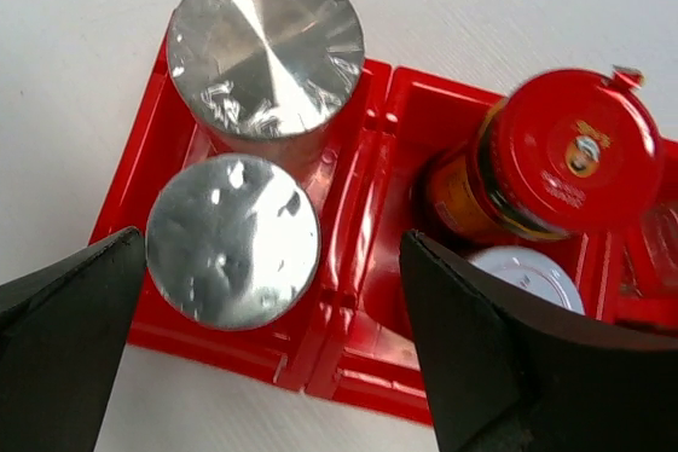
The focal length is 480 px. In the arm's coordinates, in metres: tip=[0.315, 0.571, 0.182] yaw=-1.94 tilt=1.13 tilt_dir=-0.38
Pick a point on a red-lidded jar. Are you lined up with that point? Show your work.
Red-lidded jar: pixel (567, 148)
Where the gripper would land if it went straight down: (271, 239)
Error right in the image ~ 0.109 m
Error up in the image ~ 0.038 m
Image right, in the arm's axes = (cos(yaw), sin(yaw)) = (cos(-1.94), sin(-1.94)) = (-0.361, -0.933)
Image up, in the arm's axes = (-sin(yaw), cos(yaw)) = (0.933, -0.361)
Move = error right * image right + error up * image up = 0.109 * (-0.361, -0.933) + 0.038 * (0.933, -0.361) = (-0.004, -0.115) m
Target = tip + move = (0.315, 0.571) + (-0.004, -0.115) = (0.311, 0.456) m
Distance to move = sqrt((-0.004)**2 + (-0.115)**2) = 0.115 m
Lined up (within 0.02 m)? 0.115 >= 0.02, so no
